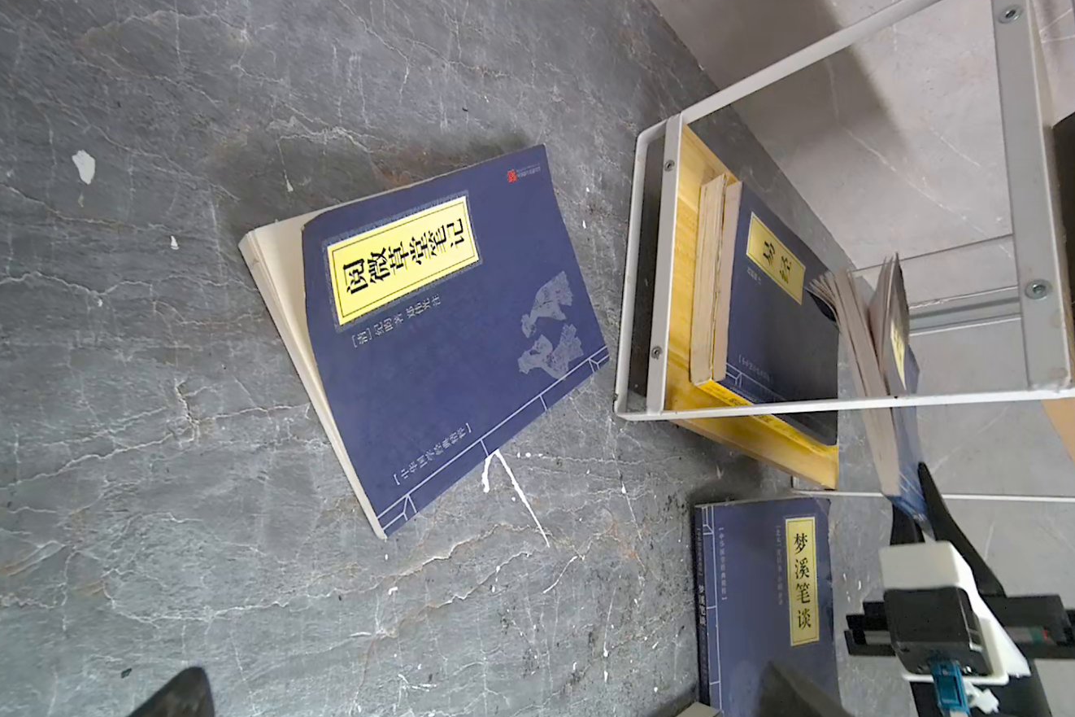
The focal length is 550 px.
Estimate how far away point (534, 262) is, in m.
0.31
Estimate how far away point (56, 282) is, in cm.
18.0
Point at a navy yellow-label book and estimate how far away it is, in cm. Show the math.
Location: (447, 302)
Edge pixels: (409, 187), (491, 452)
Apparent size = √((491 − 409)² + (452 − 187)²) = 277 px
True size ≈ 12.5 cm
Depth = focal length × true size ÷ apparent size = 550 × 12.5 ÷ 277 = 24.8 cm
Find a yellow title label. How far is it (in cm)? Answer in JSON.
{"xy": [387, 261], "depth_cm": 23.6}
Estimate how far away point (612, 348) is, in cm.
37.0
